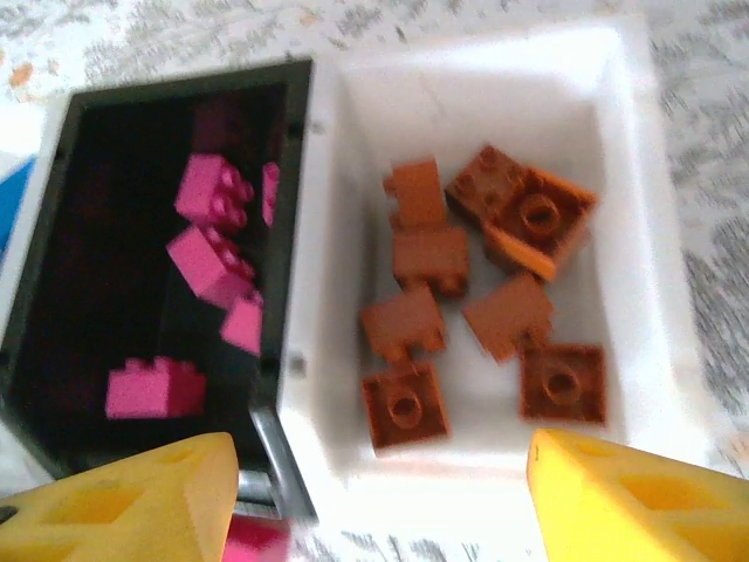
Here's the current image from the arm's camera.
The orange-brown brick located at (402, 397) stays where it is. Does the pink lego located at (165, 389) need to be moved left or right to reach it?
right
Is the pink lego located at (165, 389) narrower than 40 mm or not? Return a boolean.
true
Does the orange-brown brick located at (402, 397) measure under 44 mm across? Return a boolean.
true
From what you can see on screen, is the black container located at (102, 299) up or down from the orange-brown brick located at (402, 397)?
up
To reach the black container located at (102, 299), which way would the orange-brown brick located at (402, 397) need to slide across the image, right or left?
left
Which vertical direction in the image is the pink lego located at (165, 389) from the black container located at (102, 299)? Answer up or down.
down
